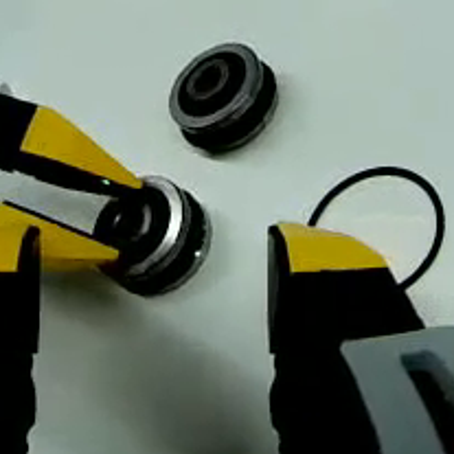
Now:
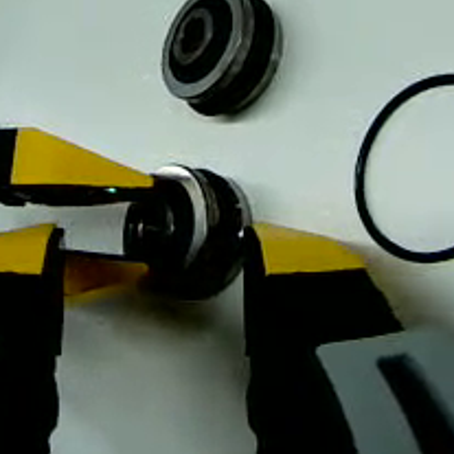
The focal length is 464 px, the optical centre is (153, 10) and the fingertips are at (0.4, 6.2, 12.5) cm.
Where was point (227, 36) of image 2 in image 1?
[236, 89]
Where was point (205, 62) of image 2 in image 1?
[211, 104]
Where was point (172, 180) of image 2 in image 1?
[157, 189]
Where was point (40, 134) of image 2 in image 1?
[57, 116]
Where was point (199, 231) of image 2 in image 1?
[169, 238]
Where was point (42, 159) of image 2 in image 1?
[54, 137]
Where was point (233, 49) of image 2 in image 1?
[238, 101]
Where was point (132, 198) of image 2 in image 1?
[117, 194]
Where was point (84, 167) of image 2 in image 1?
[88, 156]
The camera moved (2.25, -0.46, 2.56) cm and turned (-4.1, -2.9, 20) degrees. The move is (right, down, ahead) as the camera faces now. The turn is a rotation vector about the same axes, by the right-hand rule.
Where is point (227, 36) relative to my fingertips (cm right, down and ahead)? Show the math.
In image 1: (236, 89)
Lens distortion: small
Corrected for the turn = (236, 89) rotated by (4.1, 2.9, -20) degrees = (276, 19)
Disparity in x = 276 - 227 = 49 px
Pixels from centre = 276 - 153 = 123 px
Depth = (focal length * move right - pixels from centre * move ahead) / disparity = (464 * 2.25 - 123 * 2.56) / 49 = (1044 - 314.88) / 49 = 729.12 / 49 = 14.9 cm
Right of the camera = (x - centre x) * depth / focal length = (227 - 153) * 14.9 / 464 = 2.4 cm
Down from the camera = (y - centre y) * depth / focal length = (36 - 10) * 14.9 / 464 = 0.8 cm
From the fingertips = (right, down, depth) - fingertips = (2.4, 0.8, 14.9) - (0.4, 6.2, 12.5) = (2.0, -5.4, 2.4) cm
Is that point where the fingertips would close? no
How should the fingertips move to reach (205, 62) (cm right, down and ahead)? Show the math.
In image 1: (211, 104)
Lens distortion: small
Corrected for the turn = (211, 104) rotated by (4.1, 2.9, -20) degrees = (257, 42)
Disparity in x = 257 - 205 = 52 px
Pixels from centre = 257 - 153 = 104 px
Depth = (focal length * move right - pixels from centre * move ahead) / disparity = (464 * 2.25 - 104 * 2.56) / 52 = (1044 - 266.24) / 52 = 777.76 / 52 = 15.0 cm
Right of the camera = (x - centre x) * depth / focal length = (205 - 153) * 15.0 / 464 = 1.7 cm
Down from the camera = (y - centre y) * depth / focal length = (62 - 10) * 15.0 / 464 = 1.7 cm
From the fingertips = (right, down, depth) - fingertips = (1.7, 1.7, 15.0) - (0.4, 6.2, 12.5) = (1.3, -4.5, 2.5) cm
Is that point where the fingertips would close? no
